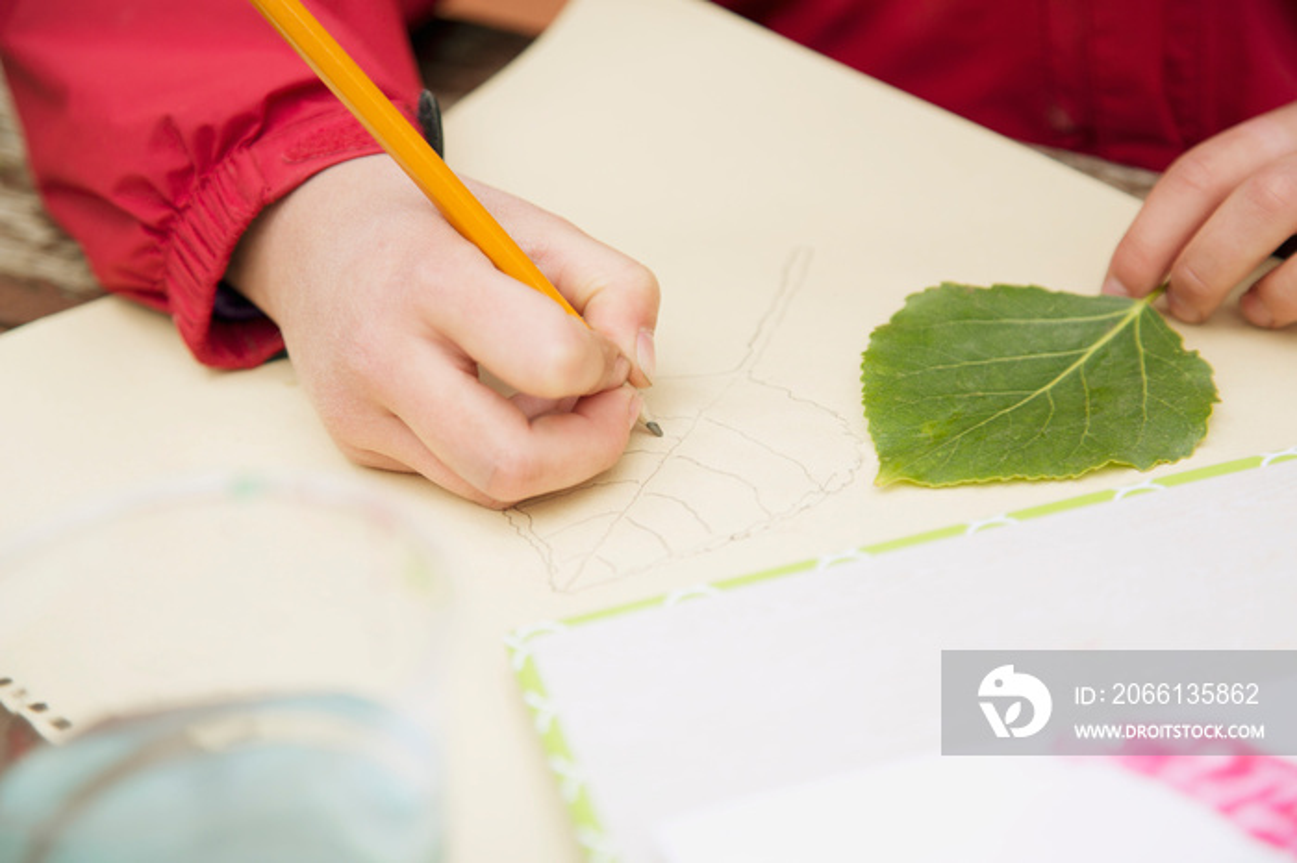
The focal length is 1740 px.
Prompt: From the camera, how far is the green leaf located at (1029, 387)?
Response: The z-distance from the camera to the green leaf located at (1029, 387) is 0.349 metres.

